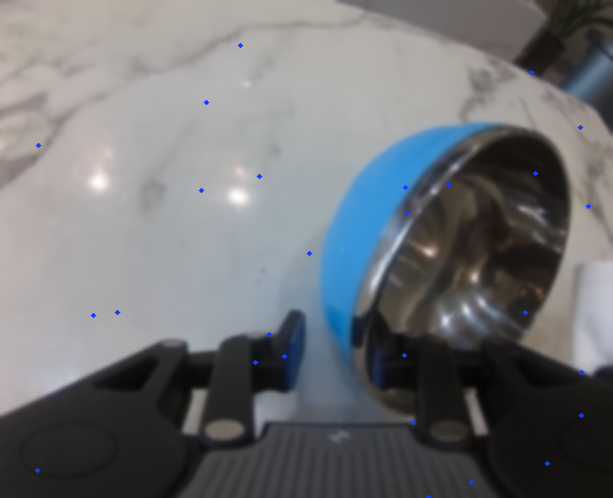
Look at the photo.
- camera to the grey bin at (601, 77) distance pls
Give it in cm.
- About 118.5 centimeters.
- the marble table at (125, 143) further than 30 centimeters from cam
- No.
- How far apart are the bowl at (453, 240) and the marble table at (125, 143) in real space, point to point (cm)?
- About 18.8 centimeters.
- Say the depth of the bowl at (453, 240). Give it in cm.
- About 16.3 centimeters.
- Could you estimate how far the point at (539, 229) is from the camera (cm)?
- About 15.2 centimeters.
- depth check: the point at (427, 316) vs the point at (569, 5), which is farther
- The point at (569, 5).
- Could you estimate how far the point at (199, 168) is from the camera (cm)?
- About 21.1 centimeters.
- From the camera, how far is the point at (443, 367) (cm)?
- About 8.1 centimeters.
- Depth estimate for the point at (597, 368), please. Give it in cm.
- About 14.3 centimeters.
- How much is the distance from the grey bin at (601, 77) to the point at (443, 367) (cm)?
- About 185.4 centimeters.
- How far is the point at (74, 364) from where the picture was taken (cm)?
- About 14.6 centimeters.
